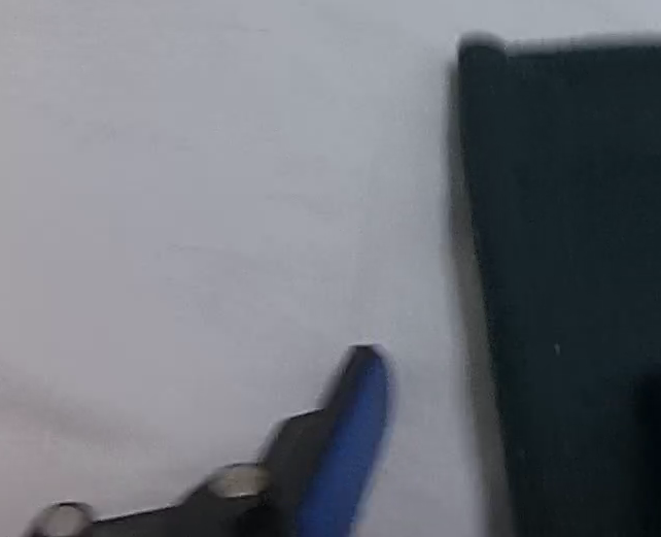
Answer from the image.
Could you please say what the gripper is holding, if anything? Nothing that can be seen.
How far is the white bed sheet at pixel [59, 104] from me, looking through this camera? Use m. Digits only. 0.154
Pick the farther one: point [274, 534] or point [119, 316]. point [119, 316]
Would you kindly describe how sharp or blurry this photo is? The photo is rather blurry, with soft edges and little fine detail.
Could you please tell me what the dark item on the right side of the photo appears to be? It appears to be a piece of dark green fabric, possibly folded.
